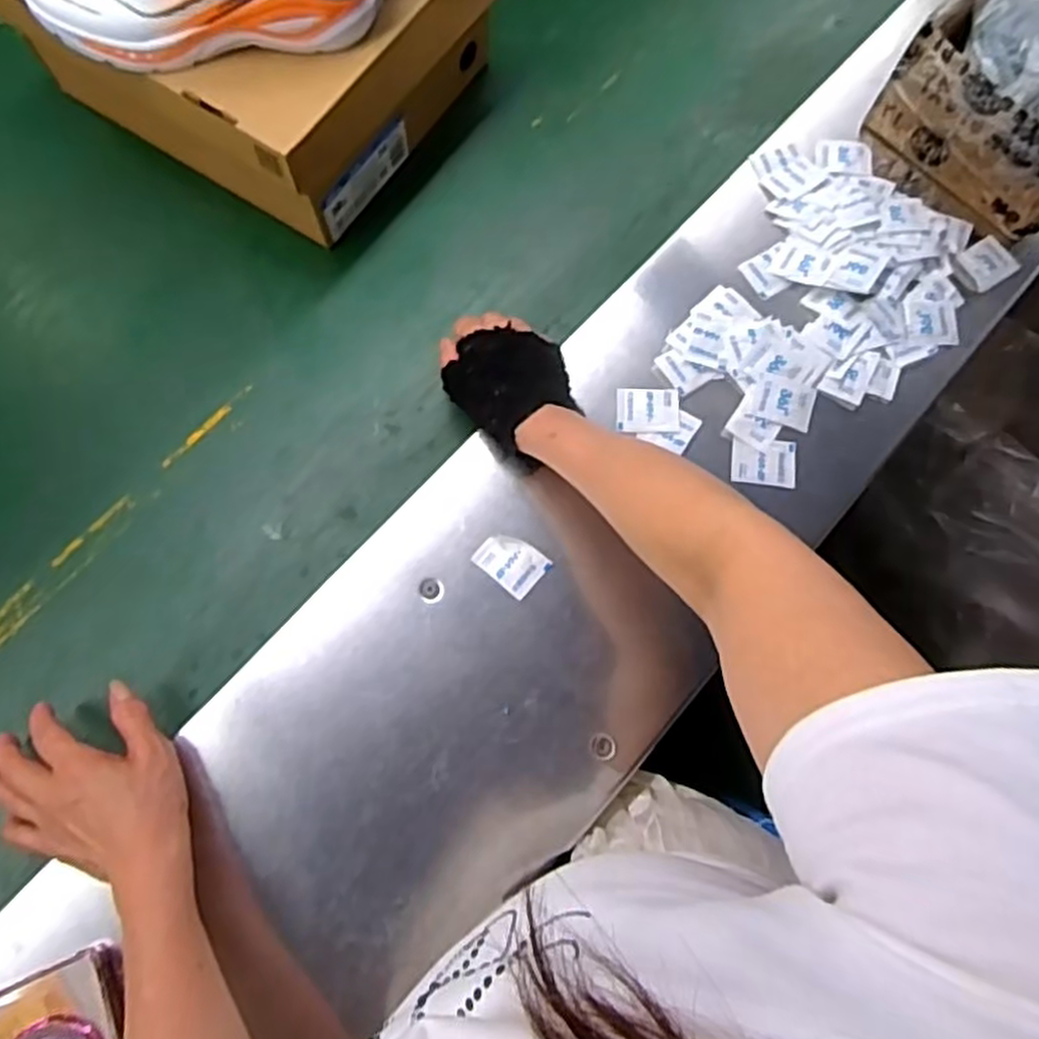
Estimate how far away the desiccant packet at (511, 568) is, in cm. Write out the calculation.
Endpoints: (486, 539), (537, 583)
True size ≈ 4.6 cm
Size in the image = sqrt((537 - 486)^2 + (583 - 539)^2) = 67 px
Focal length ≈ 770 px
Distance = focal length * true size / size in the image = 770 * 4.6 / 67 = 52.9 cm
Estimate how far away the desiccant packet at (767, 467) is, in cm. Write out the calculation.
Endpoints: (730, 464), (796, 464)
True size ≈ 4.7 cm
Size in the image = 796 - 730 = 66 px
Distance = focal length * true size / size in the image = 770 * 4.7 / 66 = 54.8 cm
